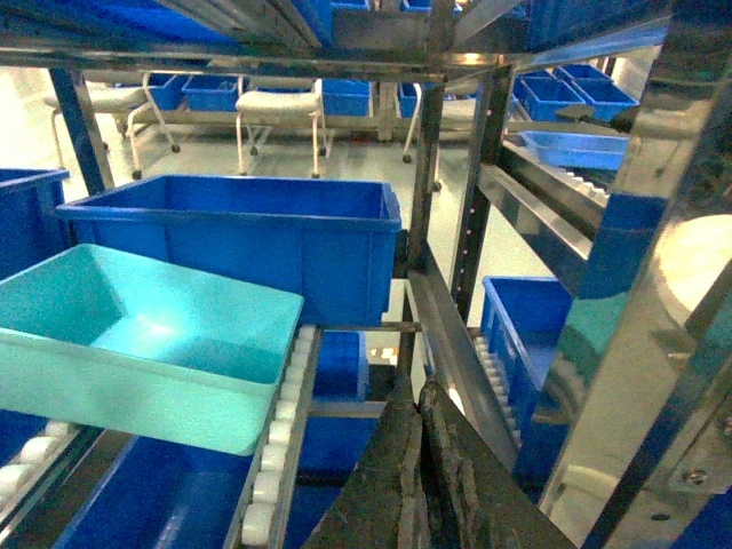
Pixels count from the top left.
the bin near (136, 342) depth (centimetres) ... 63
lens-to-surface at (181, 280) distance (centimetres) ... 66
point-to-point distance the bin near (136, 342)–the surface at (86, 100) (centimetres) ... 54
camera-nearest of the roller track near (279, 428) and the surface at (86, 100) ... roller track near (279, 428)
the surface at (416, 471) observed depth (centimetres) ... 8
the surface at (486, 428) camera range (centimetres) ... 45
